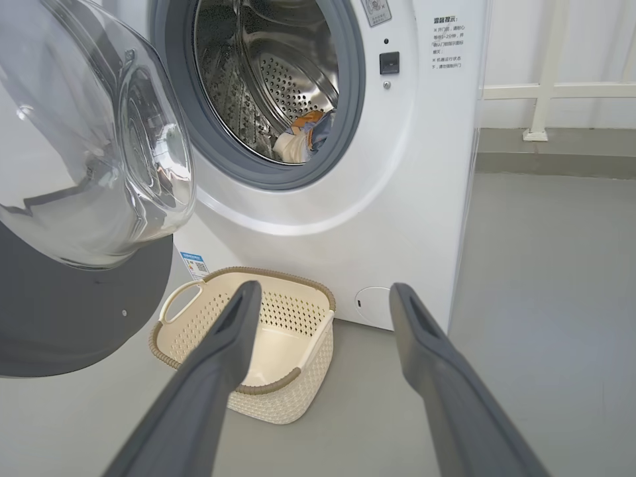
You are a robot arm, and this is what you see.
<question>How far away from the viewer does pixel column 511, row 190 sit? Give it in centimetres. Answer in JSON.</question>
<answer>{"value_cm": 91.5}</answer>
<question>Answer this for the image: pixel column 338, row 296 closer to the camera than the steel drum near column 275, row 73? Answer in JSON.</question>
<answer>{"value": true}</answer>
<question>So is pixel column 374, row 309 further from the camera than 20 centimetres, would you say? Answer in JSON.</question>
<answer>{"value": true}</answer>
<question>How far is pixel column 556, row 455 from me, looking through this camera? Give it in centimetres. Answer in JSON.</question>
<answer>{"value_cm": 39.4}</answer>
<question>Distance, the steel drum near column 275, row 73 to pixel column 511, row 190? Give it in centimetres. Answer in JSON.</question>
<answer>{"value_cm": 70.9}</answer>
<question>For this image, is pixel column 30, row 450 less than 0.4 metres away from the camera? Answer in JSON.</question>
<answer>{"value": false}</answer>
